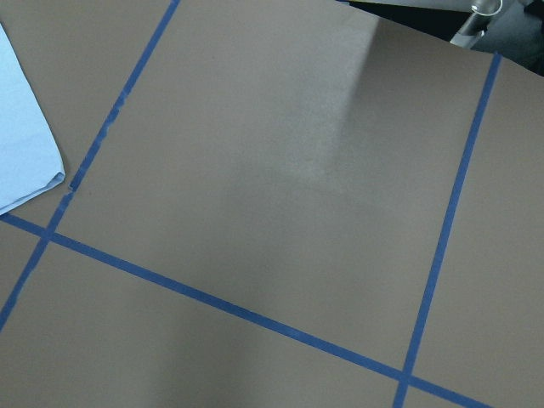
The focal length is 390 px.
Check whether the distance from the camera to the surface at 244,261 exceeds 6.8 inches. yes
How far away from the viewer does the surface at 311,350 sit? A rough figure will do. about 16 inches
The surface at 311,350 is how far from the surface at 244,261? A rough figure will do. about 5 inches
